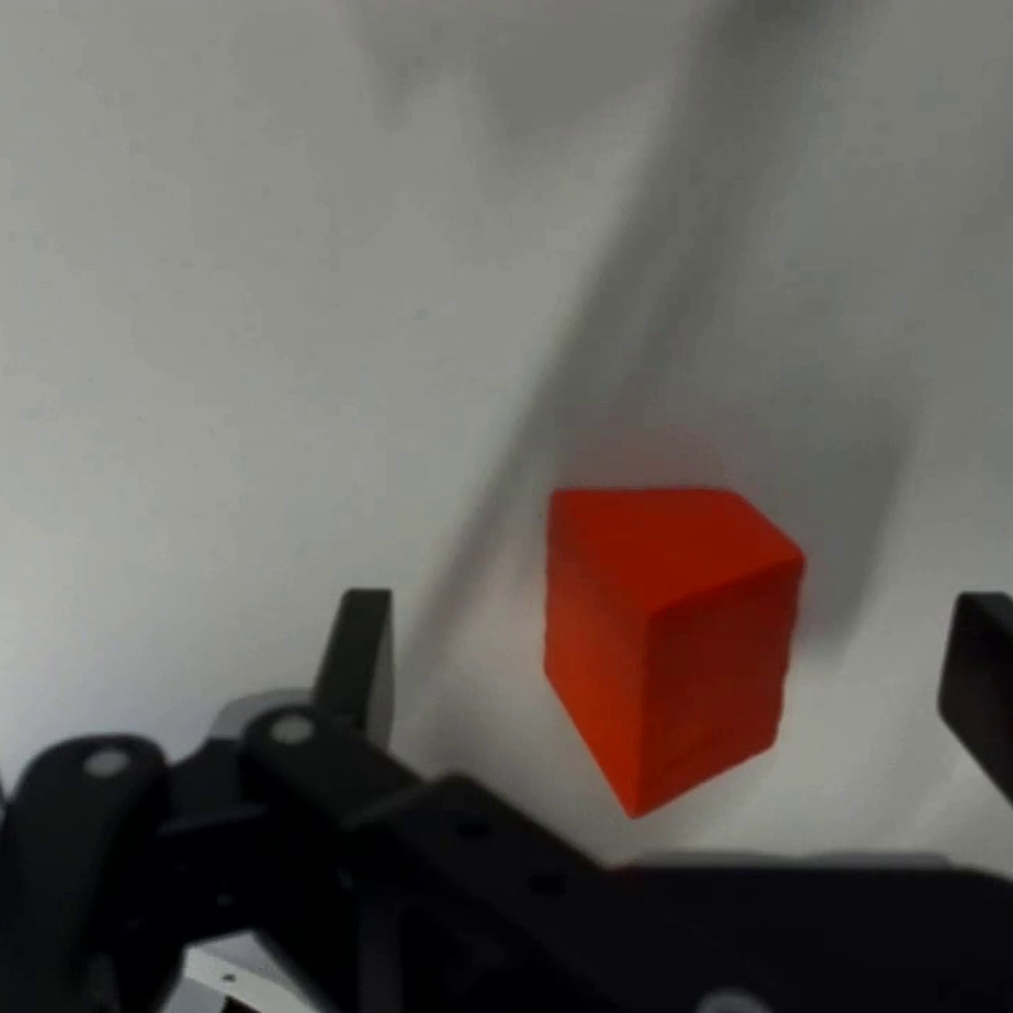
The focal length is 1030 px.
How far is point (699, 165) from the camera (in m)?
0.157
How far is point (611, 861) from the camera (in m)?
0.224
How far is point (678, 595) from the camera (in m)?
0.150
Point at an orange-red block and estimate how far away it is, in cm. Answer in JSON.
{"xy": [673, 567], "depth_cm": 15.7}
